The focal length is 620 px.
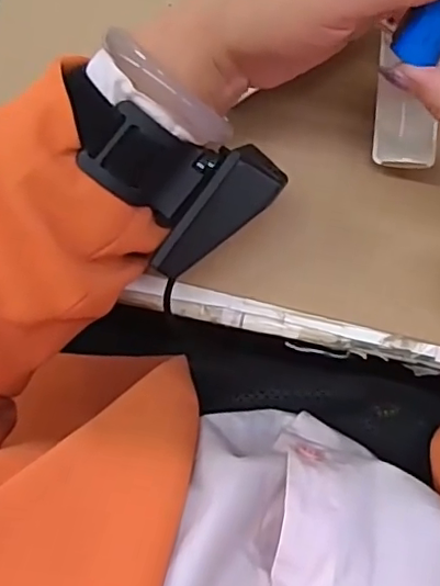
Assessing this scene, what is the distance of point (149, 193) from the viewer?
10.67 inches

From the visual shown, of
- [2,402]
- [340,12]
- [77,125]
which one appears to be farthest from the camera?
[2,402]

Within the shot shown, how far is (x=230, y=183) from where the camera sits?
0.900ft

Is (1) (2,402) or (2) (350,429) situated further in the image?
(2) (350,429)

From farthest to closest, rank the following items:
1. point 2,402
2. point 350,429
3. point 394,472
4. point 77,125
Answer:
point 350,429, point 2,402, point 394,472, point 77,125

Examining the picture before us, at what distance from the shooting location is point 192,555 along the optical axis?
0.24 metres

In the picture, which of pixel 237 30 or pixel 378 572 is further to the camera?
pixel 378 572

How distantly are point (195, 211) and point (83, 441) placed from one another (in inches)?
4.17

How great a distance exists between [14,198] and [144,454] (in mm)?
118

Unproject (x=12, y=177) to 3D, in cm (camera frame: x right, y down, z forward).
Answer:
(-8.3, -4.8, 25.5)

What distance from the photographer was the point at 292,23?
217 millimetres

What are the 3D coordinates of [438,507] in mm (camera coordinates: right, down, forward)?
(95, 90, 279)

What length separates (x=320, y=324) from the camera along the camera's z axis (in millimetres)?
339

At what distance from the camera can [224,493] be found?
0.860ft

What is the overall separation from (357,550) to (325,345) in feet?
0.34

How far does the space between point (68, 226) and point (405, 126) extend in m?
0.18

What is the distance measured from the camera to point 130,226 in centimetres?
27.7

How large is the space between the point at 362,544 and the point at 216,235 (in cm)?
14.3

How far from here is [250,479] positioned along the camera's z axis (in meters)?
0.27

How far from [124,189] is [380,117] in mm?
141

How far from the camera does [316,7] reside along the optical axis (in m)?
0.21

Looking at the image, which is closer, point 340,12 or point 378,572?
point 340,12

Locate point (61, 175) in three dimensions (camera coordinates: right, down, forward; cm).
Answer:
(-6.4, -4.9, 25.7)
